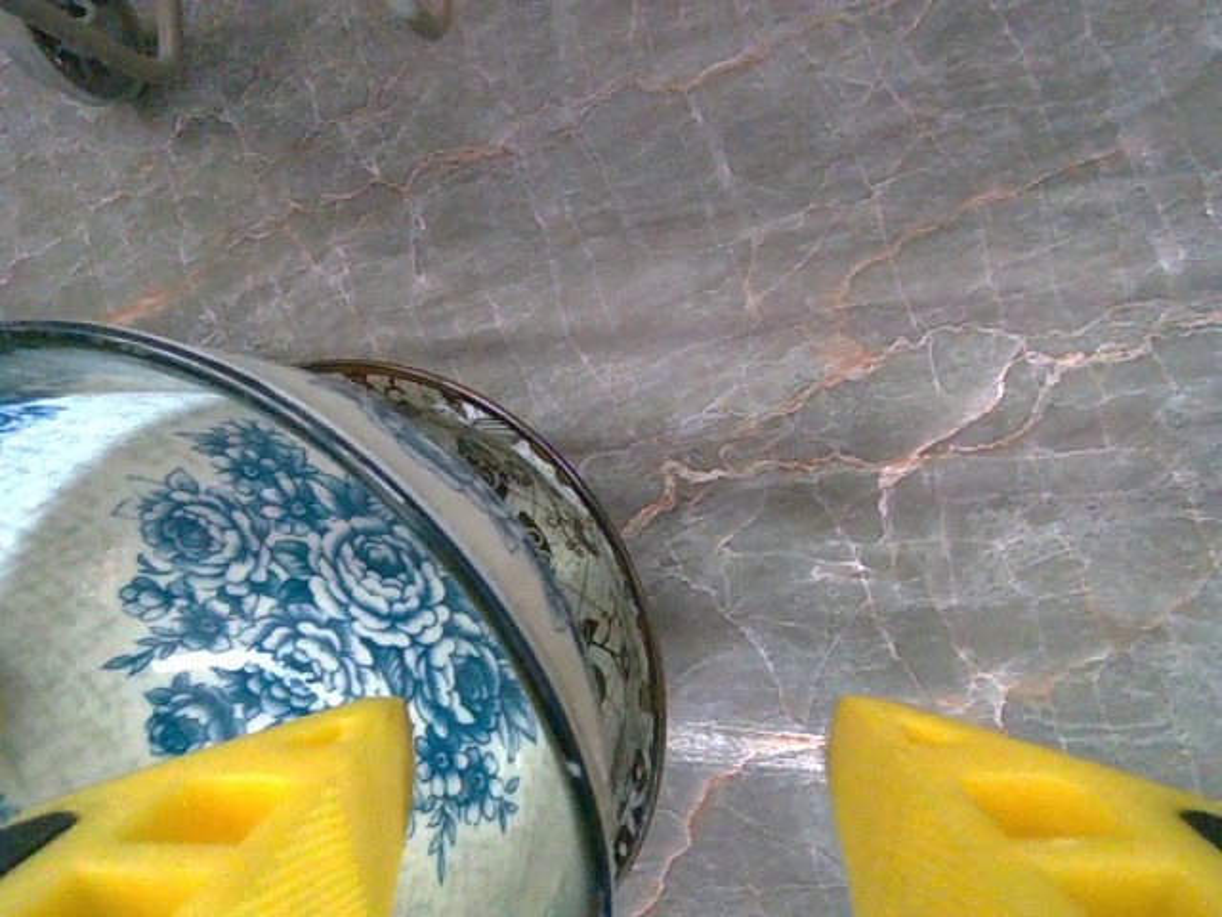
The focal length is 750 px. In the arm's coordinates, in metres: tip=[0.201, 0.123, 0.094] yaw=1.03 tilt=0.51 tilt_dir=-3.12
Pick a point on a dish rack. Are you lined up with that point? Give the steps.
Dish rack: pixel (86, 48)
Going straight down, the gripper lands at: (722, 595)
Offset right in the image: about -0.152 m
Offset up in the image: about 0.131 m
Image right, in the arm's axes = (cos(yaw), sin(yaw)) = (cos(1.03), sin(1.03)) = (0.515, 0.857)
Image up, in the arm's axes = (-sin(yaw), cos(yaw)) = (-0.857, 0.515)
Move = offset right * image right + offset up * image up = -0.152 * (0.515, 0.857) + 0.131 * (-0.857, 0.515) = (-0.191, -0.063) m
New position = tip + move = (0.201, 0.123) + (-0.191, -0.063) = (0.010, 0.060) m
Distance to move = sqrt((-0.191)^2 + (-0.063)^2) = 0.201 m
Lined up (within 0.02 m)? 0.201 >= 0.02, so no
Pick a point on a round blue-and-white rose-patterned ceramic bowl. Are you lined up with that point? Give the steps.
Round blue-and-white rose-patterned ceramic bowl: pixel (243, 549)
Going straight down, the gripper lands at: (722, 595)
Offset right in the image: about -0.073 m
Offset up in the image: about 0.017 m
Image right, in the arm's axes = (cos(yaw), sin(yaw)) = (cos(1.03), sin(1.03)) = (0.515, 0.857)
Image up, in the arm's axes = (-sin(yaw), cos(yaw)) = (-0.857, 0.515)
Move = offset right * image right + offset up * image up = -0.073 * (0.515, 0.857) + 0.017 * (-0.857, 0.515) = (-0.052, -0.054) m
New position = tip + move = (0.201, 0.123) + (-0.052, -0.054) = (0.149, 0.069) m
Distance to move = sqrt((-0.052)^2 + (-0.054)^2) = 0.075 m
Lined up (within 0.02 m)? 0.075 >= 0.02, so no
